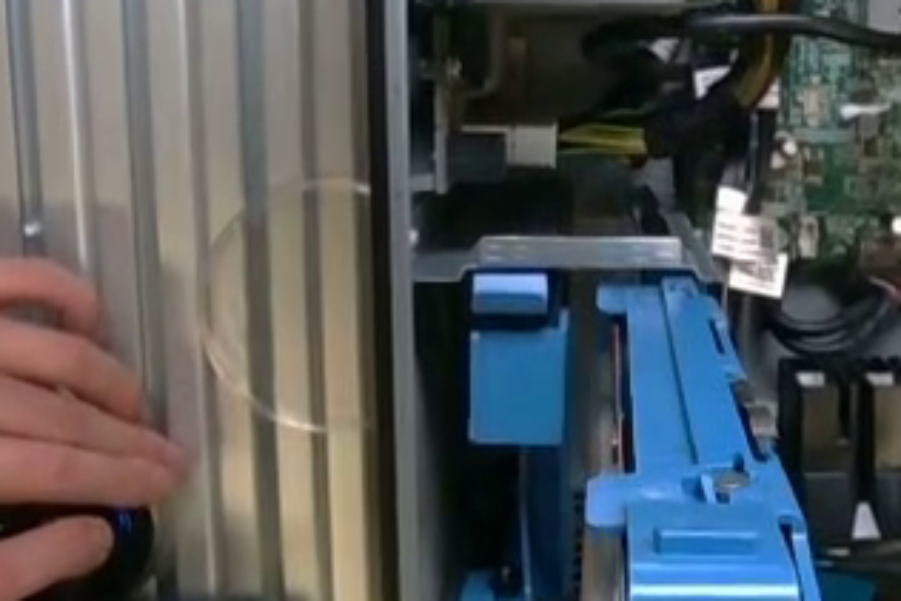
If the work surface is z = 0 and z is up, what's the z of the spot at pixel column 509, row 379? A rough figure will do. 158 mm
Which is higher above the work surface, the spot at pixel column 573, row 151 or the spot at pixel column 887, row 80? the spot at pixel column 573, row 151
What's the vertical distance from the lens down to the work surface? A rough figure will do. 399 mm
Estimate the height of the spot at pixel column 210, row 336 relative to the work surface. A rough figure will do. 0 mm
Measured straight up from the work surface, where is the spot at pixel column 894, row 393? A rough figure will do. 91 mm
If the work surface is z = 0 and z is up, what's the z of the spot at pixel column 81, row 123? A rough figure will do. 0 mm
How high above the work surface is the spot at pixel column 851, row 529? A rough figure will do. 99 mm
